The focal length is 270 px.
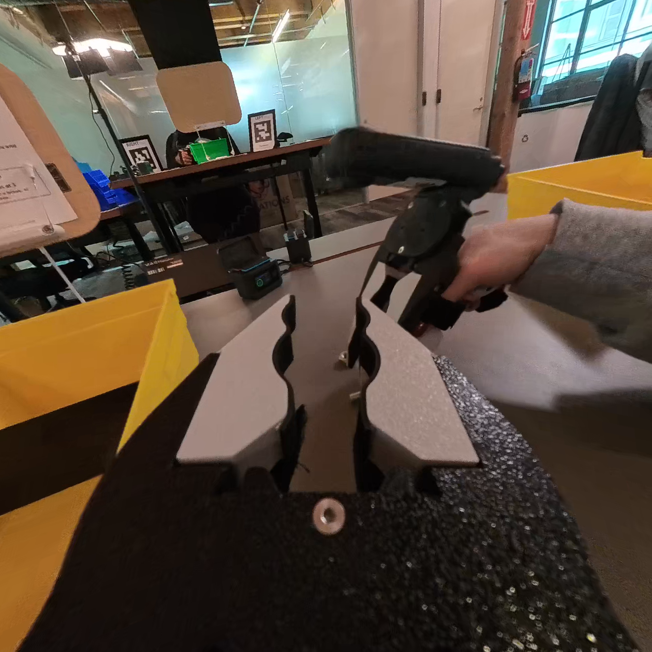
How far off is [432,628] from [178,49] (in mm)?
1806

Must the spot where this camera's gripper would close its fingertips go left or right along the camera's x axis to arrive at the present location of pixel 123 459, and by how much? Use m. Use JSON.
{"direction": "left", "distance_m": 0.046}

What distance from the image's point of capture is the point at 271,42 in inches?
117.46

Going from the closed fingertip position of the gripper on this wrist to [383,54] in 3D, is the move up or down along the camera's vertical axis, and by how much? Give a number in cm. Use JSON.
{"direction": "up", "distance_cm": 335.1}

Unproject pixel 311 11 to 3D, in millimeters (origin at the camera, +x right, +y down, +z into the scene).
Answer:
(-160, -3490, 3034)

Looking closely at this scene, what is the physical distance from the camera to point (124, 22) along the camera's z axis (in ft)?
9.165

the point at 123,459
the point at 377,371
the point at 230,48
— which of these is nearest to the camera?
the point at 123,459

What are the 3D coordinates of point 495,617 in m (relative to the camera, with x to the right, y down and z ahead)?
(0.024, 0.042, 0.039)

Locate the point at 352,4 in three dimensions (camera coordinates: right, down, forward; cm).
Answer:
(29.4, -354.9, 301.7)

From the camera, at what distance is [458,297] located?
21.4 centimetres

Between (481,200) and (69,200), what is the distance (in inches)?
35.41

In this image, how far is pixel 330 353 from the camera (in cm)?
32.0

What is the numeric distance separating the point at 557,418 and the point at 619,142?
7.119 feet

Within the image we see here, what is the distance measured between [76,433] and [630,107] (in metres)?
2.443

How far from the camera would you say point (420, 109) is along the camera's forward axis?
12.461 feet

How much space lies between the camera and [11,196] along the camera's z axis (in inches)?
14.96

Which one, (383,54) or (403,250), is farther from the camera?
(383,54)

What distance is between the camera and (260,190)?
12.000ft

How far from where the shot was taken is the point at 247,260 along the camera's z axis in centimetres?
48.5

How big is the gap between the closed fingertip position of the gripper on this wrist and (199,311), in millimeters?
387

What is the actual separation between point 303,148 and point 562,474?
1.784 m

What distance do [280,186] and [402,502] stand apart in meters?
4.317

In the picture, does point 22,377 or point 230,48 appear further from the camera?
point 230,48

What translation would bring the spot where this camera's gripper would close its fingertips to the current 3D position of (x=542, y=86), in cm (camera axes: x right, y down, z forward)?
(335.4, -369.6, 407.9)

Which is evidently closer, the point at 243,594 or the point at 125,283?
the point at 243,594

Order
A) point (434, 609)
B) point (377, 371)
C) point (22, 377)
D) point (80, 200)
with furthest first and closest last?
point (80, 200) → point (22, 377) → point (377, 371) → point (434, 609)

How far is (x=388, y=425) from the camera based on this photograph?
0.070 meters
